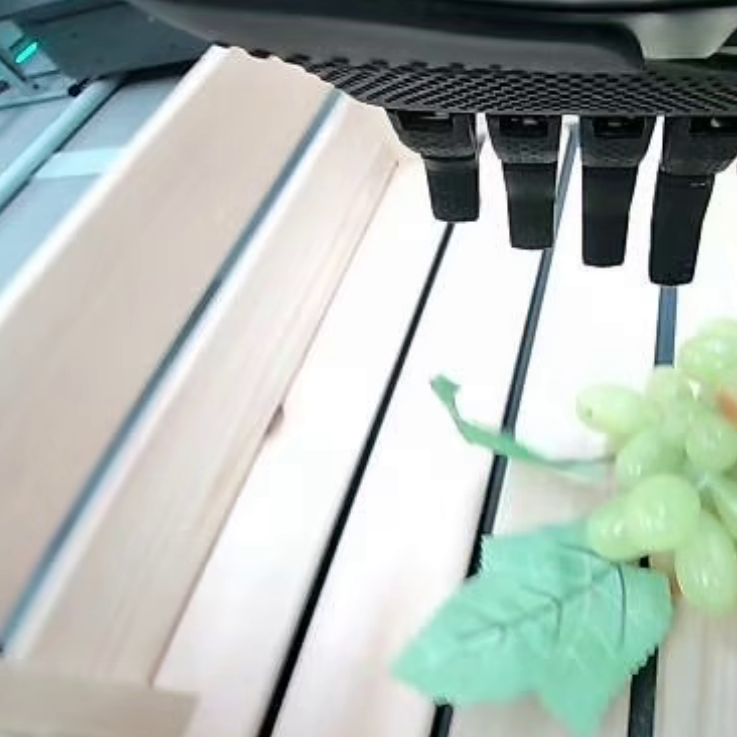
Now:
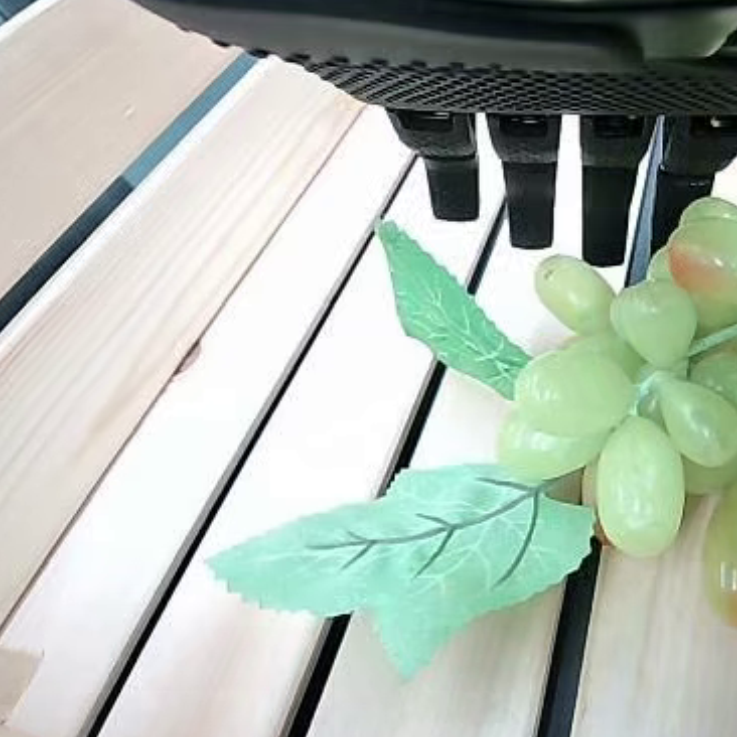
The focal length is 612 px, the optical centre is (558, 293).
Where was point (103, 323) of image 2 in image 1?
[210, 405]
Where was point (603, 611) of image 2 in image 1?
[668, 645]
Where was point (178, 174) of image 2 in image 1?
[255, 264]
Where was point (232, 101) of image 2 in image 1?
[291, 190]
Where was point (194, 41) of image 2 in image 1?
[256, 139]
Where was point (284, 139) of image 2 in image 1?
[334, 216]
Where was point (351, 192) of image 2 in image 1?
[400, 265]
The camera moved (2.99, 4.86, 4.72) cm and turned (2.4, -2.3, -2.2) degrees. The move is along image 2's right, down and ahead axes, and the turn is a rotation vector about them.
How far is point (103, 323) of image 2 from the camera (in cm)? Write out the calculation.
In image 1: (210, 405)
Lens distortion: small
Without the rotation = (210, 405) rotated by (-2.4, 2.3, 2.2) degrees = (235, 416)
Disparity in x = 235 - 103 = 132 px
Pixels from centre = 235 - 558 = -323 px
Depth = (focal length * move right - pixels from centre * move ahead) / disparity = (612 * 2.99 - (-323) * 4.72) / 132 = (1829.88 - (-1524.56)) / 132 = 3354.44 / 132 = 25.4 cm
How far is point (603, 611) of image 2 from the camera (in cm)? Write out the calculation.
In image 1: (668, 645)
Lens distortion: small
Without the rotation = (668, 645) rotated by (-2.4, 2.3, 2.2) degrees = (682, 688)
Disparity in x = 682 - 603 = 79 px
Pixels from centre = 682 - 558 = 124 px
Depth = (focal length * move right - pixels from centre * move ahead) / disparity = (612 * 2.99 - 124 * 4.72) / 79 = (1829.88 - 585.28) / 79 = 1244.6 / 79 = 15.8 cm
